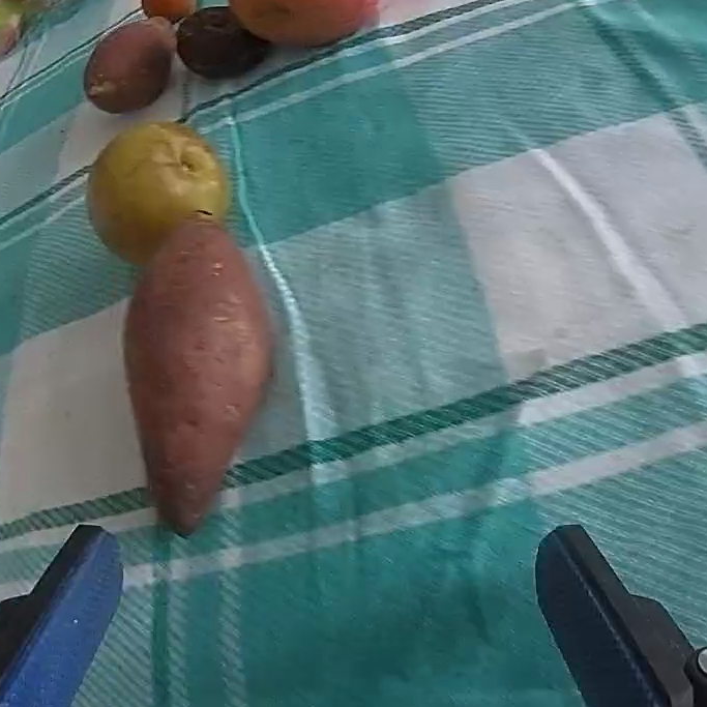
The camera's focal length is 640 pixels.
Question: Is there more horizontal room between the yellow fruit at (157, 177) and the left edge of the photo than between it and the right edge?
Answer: no

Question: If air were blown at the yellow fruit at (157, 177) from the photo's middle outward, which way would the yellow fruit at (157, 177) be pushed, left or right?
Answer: left

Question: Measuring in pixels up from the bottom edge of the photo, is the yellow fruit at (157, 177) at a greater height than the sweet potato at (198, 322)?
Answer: yes

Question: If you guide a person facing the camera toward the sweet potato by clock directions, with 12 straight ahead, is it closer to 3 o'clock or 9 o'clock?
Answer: 3 o'clock

